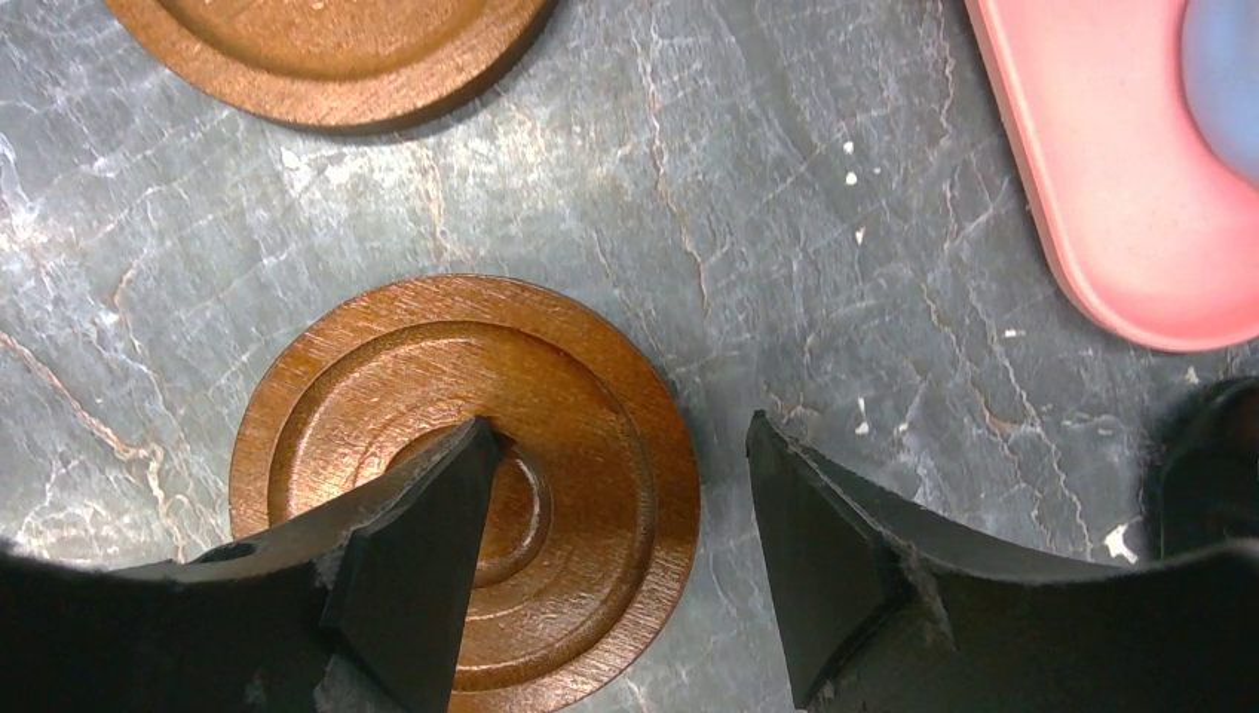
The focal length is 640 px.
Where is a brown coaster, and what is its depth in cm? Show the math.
Position in the image: (443, 349)
Edge pixels: (303, 334), (663, 624)
Apparent span = √((663 − 303)² + (624 − 334)²) = 462 px
Actual span ≈ 10.6 cm
Depth = focal length × actual span ÷ apparent span = 640 × 10.6 ÷ 462 = 14.7 cm
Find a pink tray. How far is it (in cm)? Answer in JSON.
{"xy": [1142, 208], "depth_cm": 15.2}
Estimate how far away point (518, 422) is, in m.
0.149
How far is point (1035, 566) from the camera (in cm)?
6.4
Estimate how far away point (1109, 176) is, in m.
0.151
